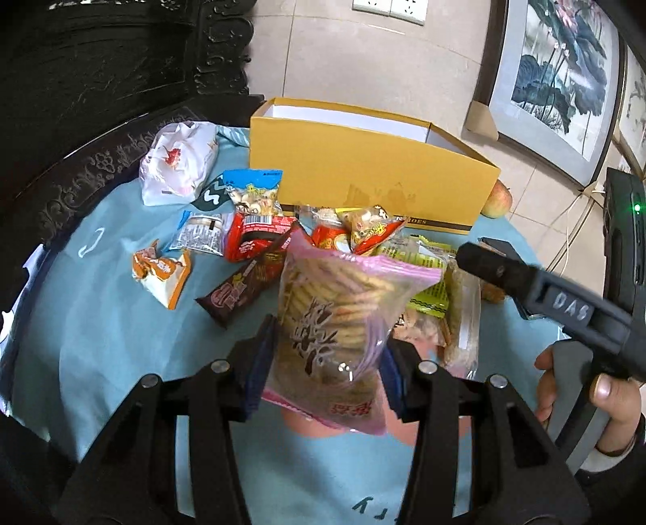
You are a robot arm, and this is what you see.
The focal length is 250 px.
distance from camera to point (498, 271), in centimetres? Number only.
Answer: 11.4
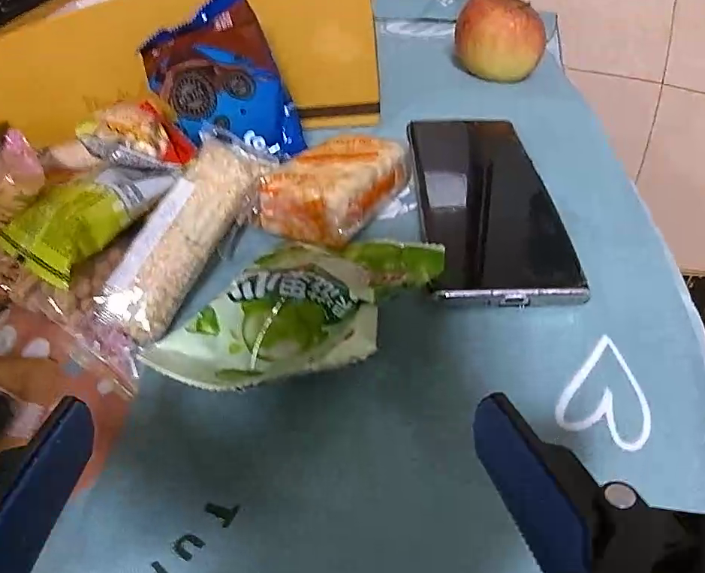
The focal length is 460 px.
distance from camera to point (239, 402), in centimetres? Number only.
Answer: 17.2
